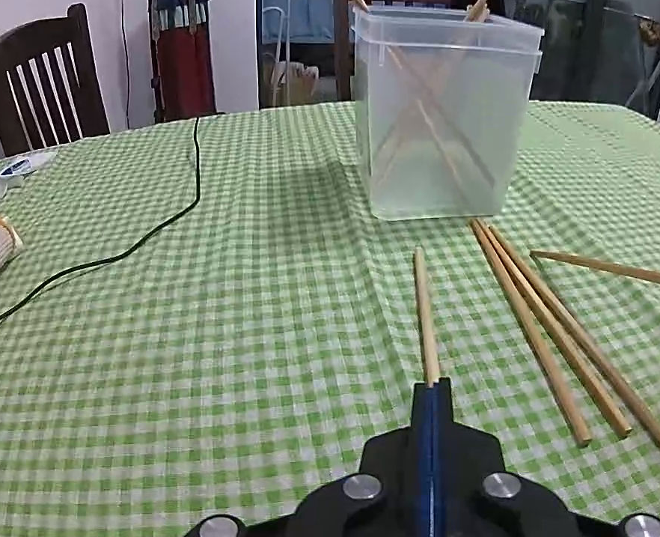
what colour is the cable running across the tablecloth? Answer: the cable is black.
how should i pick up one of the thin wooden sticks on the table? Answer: grip it gently around the middle so it stays balanced and doesn't snap.
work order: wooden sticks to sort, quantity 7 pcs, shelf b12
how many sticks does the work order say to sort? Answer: 7 pcs
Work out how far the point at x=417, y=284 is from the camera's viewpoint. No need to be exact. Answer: 13 inches
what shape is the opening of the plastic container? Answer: it's roughly square with rounded corners.
